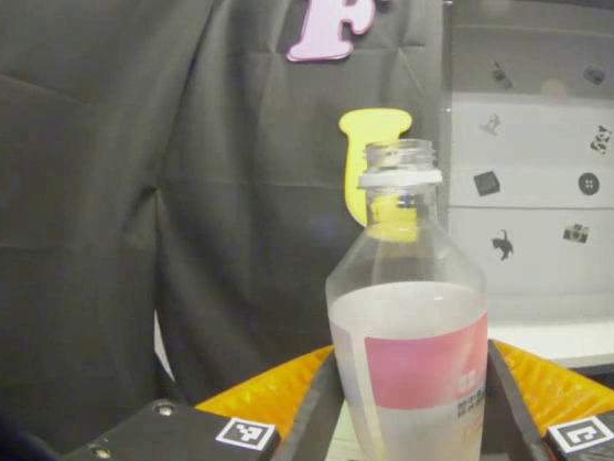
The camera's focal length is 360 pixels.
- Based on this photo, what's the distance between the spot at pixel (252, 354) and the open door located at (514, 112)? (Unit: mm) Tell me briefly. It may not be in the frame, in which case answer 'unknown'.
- unknown
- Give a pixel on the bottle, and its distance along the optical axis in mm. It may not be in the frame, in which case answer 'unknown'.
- (410, 344), 101 millimetres
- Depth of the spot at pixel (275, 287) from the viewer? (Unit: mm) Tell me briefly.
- Depth: 884 millimetres.
